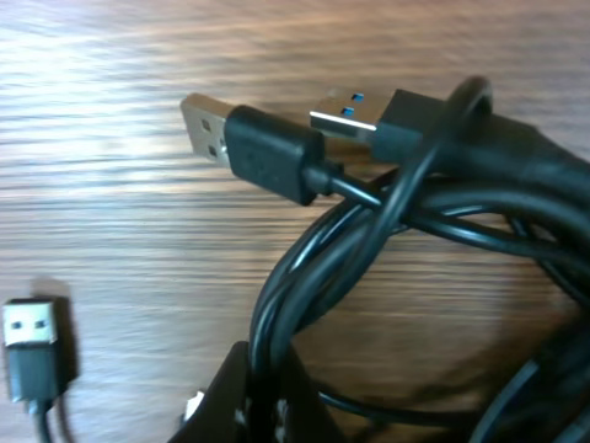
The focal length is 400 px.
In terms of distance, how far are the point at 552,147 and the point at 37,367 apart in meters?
0.136

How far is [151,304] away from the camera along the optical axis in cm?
10.8

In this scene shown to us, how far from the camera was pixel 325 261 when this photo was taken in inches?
3.06

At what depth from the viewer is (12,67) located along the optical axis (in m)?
0.095

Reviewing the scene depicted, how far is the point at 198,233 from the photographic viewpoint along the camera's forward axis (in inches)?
4.03

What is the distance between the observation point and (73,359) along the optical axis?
11.3 centimetres

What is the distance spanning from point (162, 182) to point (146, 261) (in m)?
0.022

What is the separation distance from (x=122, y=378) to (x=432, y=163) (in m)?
0.103

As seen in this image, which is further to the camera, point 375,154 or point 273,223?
point 273,223

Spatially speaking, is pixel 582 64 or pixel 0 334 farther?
pixel 0 334

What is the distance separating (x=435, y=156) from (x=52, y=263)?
0.102 m

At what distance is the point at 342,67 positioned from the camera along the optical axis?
0.092 metres

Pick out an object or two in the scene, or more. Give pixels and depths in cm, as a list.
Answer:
- small plug (33, 339): 10.8 cm

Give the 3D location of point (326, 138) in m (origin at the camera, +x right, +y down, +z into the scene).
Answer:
(0.007, -0.020, 0.095)

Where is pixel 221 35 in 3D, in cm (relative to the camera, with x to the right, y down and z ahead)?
(-1.7, -4.3, 9.1)

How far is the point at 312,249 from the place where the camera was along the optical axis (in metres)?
0.083

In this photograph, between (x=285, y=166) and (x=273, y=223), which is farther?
(x=273, y=223)

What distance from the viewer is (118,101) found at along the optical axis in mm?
96
